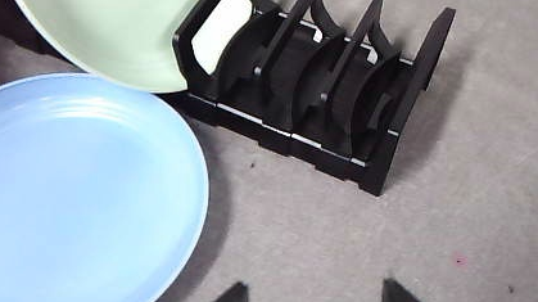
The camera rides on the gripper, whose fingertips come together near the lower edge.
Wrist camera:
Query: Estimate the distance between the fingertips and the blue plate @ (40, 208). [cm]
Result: 31.8 cm
